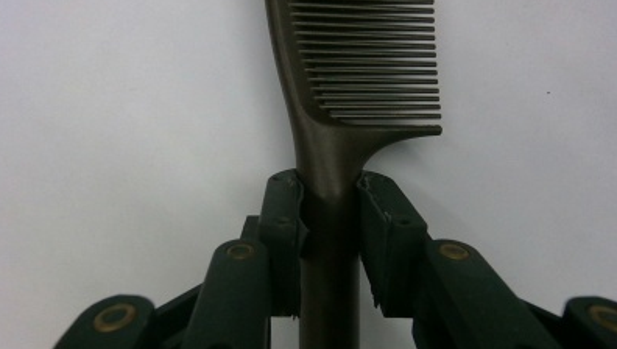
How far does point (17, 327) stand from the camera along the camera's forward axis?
0.364 ft

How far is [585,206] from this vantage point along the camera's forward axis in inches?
4.80

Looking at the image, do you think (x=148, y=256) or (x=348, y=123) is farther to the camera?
(x=148, y=256)

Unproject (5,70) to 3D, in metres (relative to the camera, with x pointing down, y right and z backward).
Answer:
(-0.036, -0.104, -0.113)

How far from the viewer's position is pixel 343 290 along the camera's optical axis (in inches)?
3.43

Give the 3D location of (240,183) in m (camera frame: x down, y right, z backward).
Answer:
(0.003, -0.023, -0.116)

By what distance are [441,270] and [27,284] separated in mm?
131

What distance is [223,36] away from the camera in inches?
4.60

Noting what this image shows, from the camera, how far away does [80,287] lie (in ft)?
0.37

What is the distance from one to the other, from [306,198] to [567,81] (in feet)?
0.35

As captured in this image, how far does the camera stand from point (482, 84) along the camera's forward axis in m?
0.12

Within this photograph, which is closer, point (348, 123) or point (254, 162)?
point (348, 123)

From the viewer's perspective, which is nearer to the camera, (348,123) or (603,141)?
(348,123)

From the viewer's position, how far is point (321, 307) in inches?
3.43

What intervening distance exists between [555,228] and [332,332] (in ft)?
0.30

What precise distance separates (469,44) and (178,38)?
10.2cm

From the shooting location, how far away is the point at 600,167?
123 mm

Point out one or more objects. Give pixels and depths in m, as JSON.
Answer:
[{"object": "comb", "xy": [365, 63], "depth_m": 0.089}]
